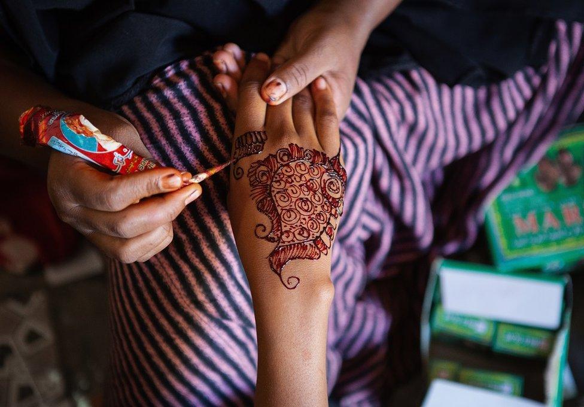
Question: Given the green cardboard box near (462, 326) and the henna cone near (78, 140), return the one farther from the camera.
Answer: The green cardboard box

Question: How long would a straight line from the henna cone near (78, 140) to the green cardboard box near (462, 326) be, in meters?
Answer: 0.374m

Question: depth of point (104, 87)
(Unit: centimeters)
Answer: 48.0cm

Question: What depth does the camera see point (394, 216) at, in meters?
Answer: 0.543m

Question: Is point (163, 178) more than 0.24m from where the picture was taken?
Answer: Yes

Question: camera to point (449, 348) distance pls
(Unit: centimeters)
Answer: 57.7cm

